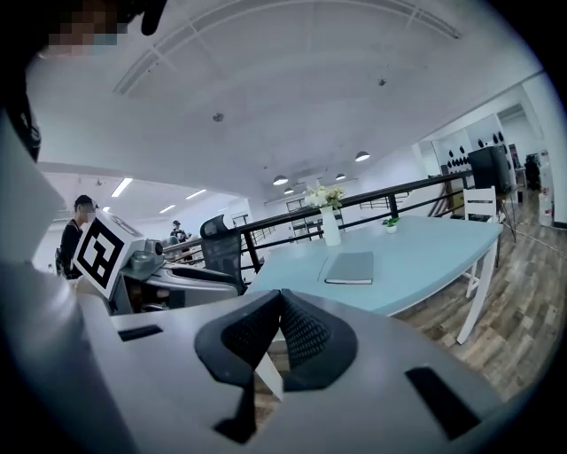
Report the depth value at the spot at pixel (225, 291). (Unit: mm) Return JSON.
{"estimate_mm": 141}
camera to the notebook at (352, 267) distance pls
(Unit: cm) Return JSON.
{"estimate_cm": 44.3}
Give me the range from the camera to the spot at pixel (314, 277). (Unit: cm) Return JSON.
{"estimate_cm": 48.3}
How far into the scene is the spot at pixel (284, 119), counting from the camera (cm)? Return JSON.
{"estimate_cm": 279.7}
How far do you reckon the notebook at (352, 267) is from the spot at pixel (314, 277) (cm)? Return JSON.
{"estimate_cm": 14.6}
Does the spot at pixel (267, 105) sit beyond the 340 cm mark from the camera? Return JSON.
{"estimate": false}
